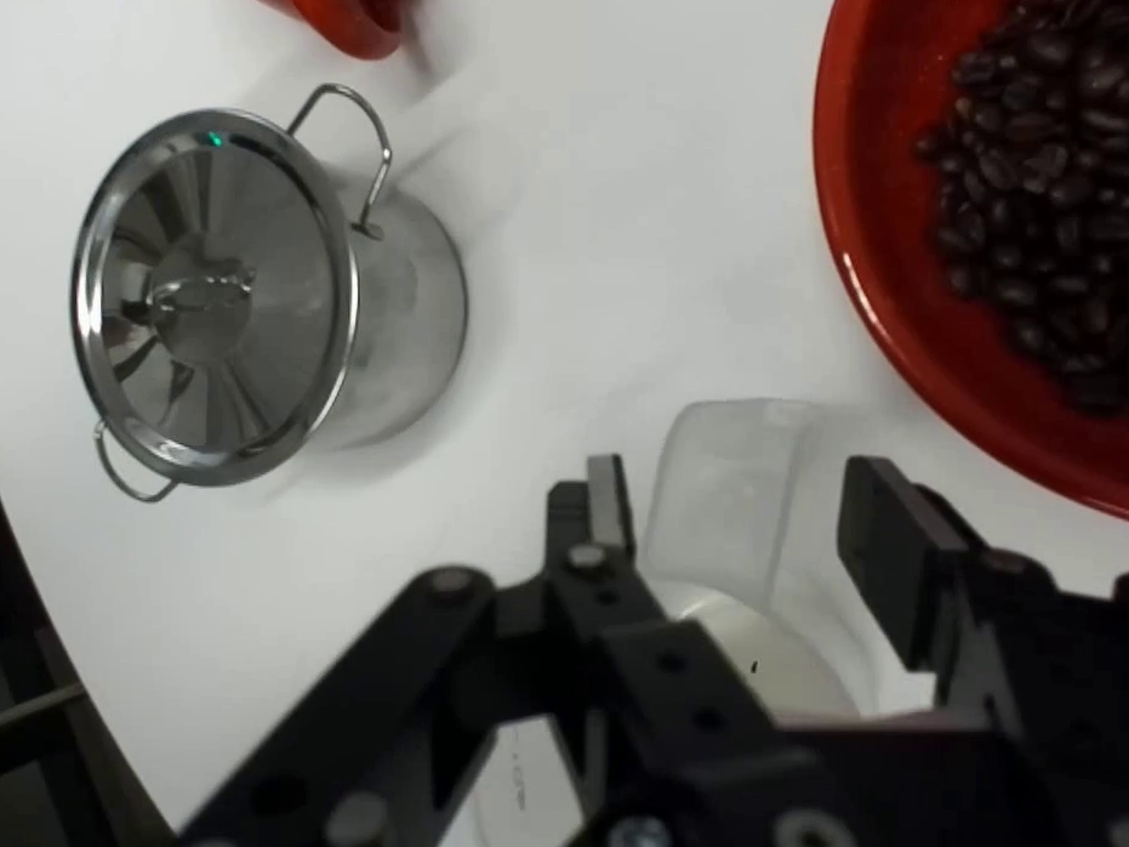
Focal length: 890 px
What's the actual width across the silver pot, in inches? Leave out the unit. 4.4
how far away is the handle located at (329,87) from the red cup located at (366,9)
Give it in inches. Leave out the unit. 2.3
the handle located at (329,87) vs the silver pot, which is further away handle
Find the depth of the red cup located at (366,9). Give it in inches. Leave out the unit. 9.7
